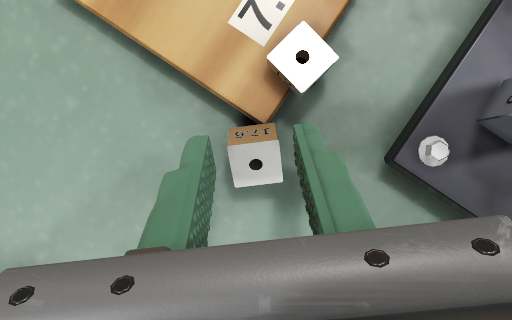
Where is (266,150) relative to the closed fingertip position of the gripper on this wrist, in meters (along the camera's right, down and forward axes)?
(0.006, 0.001, 0.003)

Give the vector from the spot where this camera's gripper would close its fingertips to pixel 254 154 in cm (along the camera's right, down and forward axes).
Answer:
(0.0, 0.3, 0.4)

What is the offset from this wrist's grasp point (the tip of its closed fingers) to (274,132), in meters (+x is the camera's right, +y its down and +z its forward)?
(0.010, -0.008, 0.006)

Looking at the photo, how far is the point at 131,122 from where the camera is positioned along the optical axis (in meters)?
0.195

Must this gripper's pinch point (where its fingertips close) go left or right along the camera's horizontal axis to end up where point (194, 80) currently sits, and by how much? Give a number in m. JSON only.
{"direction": "left", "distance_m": 0.031}

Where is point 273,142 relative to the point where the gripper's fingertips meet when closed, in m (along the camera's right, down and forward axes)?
(0.009, -0.003, 0.001)

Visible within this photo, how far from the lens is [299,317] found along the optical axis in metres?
0.061

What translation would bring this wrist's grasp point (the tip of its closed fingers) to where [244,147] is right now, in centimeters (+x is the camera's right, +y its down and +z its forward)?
(-0.4, -0.1, 0.2)

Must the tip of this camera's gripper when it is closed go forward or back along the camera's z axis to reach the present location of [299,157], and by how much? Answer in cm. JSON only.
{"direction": "back", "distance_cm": 2.8}

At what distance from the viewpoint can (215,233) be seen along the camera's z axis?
0.633 feet

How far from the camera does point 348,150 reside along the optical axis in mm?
190

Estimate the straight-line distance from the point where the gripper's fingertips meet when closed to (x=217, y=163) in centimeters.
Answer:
3.6

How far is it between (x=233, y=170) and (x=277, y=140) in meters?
0.026

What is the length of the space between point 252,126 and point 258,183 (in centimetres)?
2.8

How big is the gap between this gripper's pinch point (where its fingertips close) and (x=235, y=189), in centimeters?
3.7

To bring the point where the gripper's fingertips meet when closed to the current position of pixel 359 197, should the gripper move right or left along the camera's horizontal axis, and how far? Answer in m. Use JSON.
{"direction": "right", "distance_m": 0.032}

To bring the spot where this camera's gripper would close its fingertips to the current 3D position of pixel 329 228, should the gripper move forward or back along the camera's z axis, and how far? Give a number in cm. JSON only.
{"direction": "back", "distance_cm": 6.6}

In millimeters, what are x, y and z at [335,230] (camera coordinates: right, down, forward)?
(21, 19, 96)

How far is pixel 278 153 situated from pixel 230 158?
0.074 ft

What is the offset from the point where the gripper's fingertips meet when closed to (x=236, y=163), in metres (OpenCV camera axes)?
(-0.008, 0.007, 0.006)
